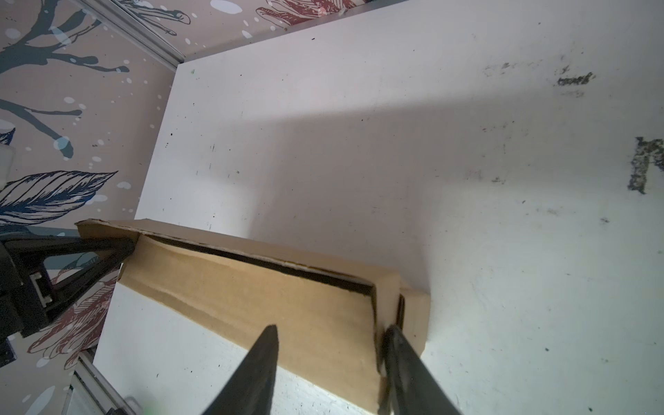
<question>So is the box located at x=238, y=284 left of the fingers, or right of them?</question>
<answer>Confirmed: left.</answer>
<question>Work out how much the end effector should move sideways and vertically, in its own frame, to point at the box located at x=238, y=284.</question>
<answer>Shift 6.4 centimeters to the left and 3.0 centimeters down.</answer>
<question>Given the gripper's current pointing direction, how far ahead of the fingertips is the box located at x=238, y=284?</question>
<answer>5.8 centimeters more.</answer>
